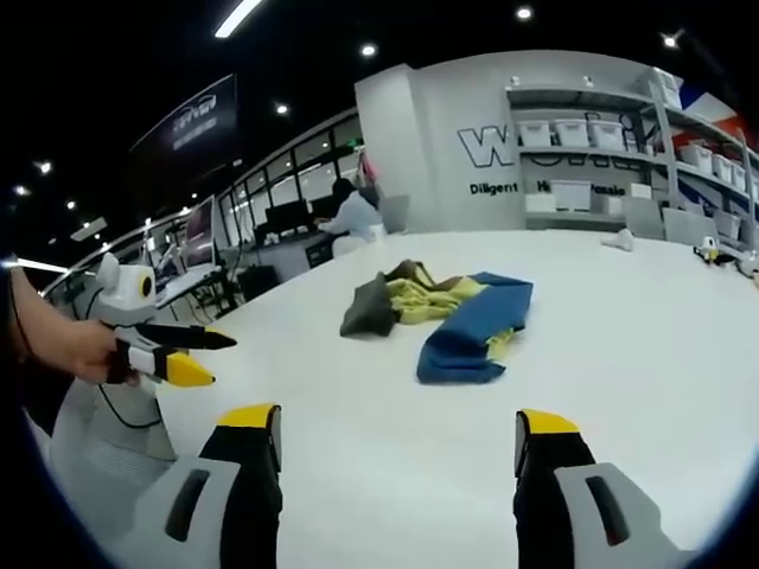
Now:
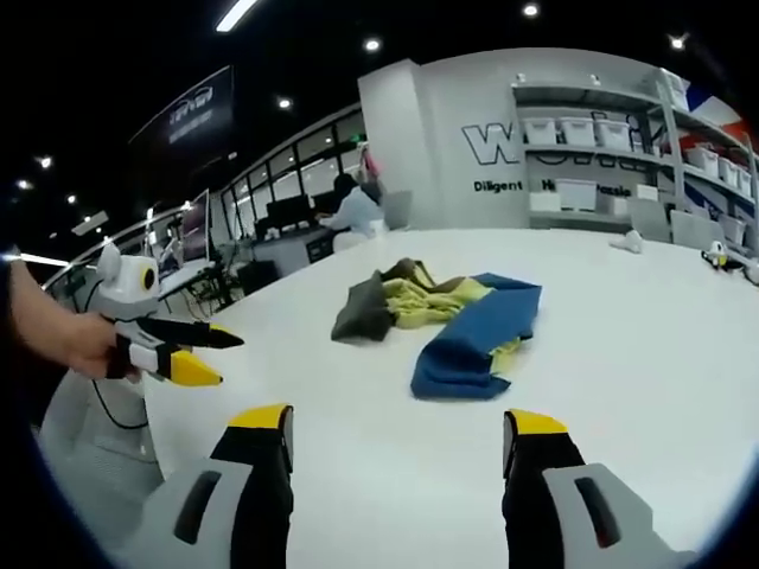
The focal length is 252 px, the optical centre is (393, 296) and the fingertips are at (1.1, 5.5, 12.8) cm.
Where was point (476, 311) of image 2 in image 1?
[472, 306]
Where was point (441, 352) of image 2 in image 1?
[443, 342]
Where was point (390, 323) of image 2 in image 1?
[394, 319]
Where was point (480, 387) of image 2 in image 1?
[478, 370]
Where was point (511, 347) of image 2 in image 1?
[506, 338]
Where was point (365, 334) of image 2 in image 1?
[373, 330]
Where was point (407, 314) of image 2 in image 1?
[410, 311]
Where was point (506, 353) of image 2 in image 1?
[502, 343]
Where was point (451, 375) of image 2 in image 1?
[452, 361]
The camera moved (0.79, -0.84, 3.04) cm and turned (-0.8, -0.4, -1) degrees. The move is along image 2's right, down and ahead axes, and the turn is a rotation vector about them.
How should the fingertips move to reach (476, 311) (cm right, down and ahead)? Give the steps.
Same point in image 1: (472, 306)
Lens distortion: small
Without the rotation = (472, 306) rotated by (0.8, 0.4, 1) degrees = (474, 304)
Disparity in y = 304 - 311 = -7 px, too small to triangulate
Depth ≈ 27.7 cm
Right of the camera ≈ 9.5 cm
Down from the camera ≈ 1.7 cm
Offset = (right, down, depth) - fingertips = (9.5, 1.7, 27.7) - (1.1, 5.5, 12.8) = (8.4, -3.8, 14.9) cm
Between the fingers? no
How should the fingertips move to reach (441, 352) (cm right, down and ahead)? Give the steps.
Same point in image 1: (443, 342)
Lens distortion: small
Without the rotation = (443, 342) rotated by (0.8, 0.4, 1) degrees = (444, 339)
Disparity in y = 339 - 352 = -13 px
Pixels from centre = 339 - 296 = 43 px
Depth = (focal length × move down - pixels from centre × move ahead) / disparity = (252 × (-0.84) - 43 × 3.04) / (-13) = (-211.68 - 130.72) / (-13) = -342.4 / (-13) = 26.3 cm
Right of the camera ≈ 5.2 cm
Down from the camera ≈ 6.1 cm
Offset = (right, down, depth) - fingertips = (5.2, 6.1, 26.3) - (1.1, 5.5, 12.8) = (4.1, 0.6, 13.5) cm
Between the fingers? no
